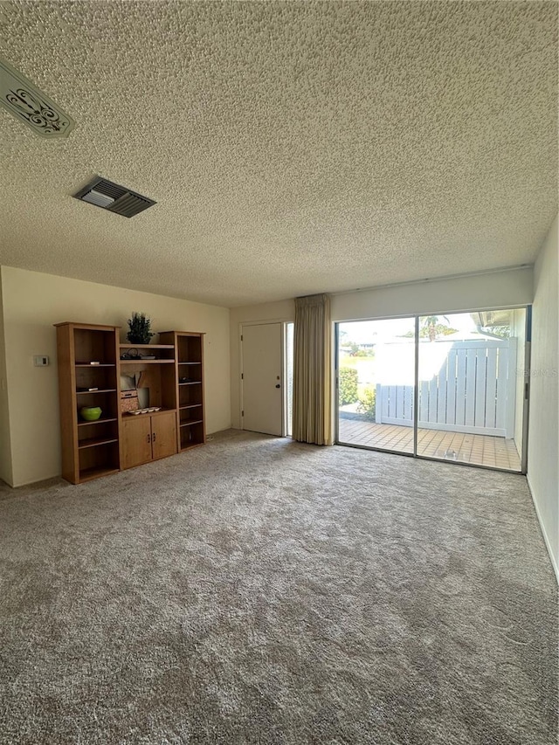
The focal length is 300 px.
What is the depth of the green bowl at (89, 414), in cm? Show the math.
Endpoints: (80, 414), (102, 414)
True size ≈ 26.8 cm
Size in pixels = 102 − 80 = 22 px
Depth = focal length × true size ÷ size in pixels = 300 × 26.8 ÷ 22 = 365.5 cm
